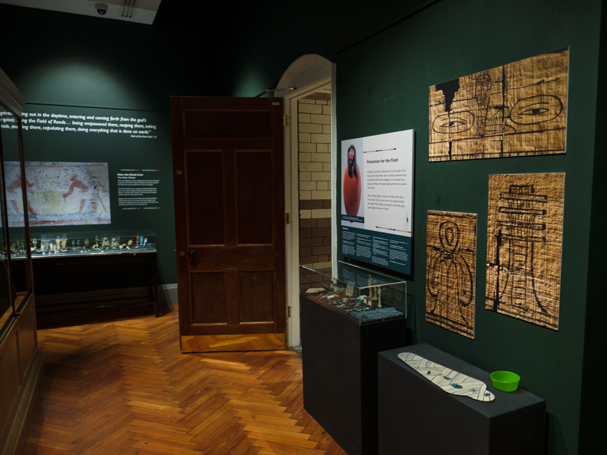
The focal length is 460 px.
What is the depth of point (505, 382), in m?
1.936
